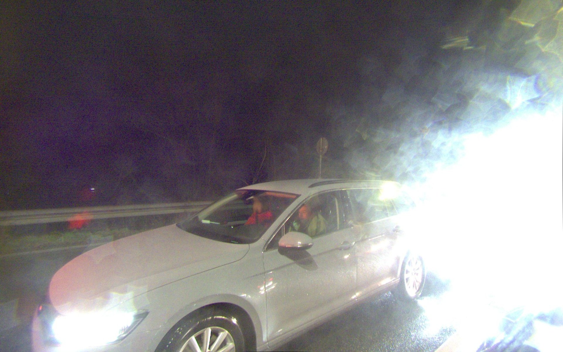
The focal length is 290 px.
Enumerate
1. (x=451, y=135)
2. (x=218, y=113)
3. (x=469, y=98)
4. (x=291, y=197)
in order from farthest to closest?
(x=469, y=98) → (x=451, y=135) → (x=218, y=113) → (x=291, y=197)

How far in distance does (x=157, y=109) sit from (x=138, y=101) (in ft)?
6.08

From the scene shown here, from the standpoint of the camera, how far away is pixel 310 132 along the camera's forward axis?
24.0 meters

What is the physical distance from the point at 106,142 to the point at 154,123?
4.23m

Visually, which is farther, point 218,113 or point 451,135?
point 451,135

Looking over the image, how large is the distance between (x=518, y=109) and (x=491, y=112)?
22.2ft

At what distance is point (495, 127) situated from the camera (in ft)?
117

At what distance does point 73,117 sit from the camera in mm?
13047

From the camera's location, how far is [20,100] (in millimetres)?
21639

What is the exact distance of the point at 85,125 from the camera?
13.6 meters

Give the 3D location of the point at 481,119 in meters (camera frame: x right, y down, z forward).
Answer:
(25.75, -6.42, 36.78)

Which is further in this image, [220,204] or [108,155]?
[108,155]

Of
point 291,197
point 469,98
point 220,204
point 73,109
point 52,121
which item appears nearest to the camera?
point 291,197

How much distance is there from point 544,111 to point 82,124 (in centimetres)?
7294

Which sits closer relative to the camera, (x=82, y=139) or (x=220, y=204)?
(x=220, y=204)

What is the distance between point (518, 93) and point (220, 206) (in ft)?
169

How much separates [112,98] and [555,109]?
236 ft

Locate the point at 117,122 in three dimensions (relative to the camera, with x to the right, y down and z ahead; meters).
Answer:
(-8.18, -2.46, 14.80)

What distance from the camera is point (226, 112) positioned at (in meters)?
16.8

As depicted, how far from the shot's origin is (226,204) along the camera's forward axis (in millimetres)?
3428

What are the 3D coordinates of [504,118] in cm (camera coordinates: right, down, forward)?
(2624, -599, 3375)

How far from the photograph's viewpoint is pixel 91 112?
44.9 feet

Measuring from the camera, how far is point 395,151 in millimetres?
25374
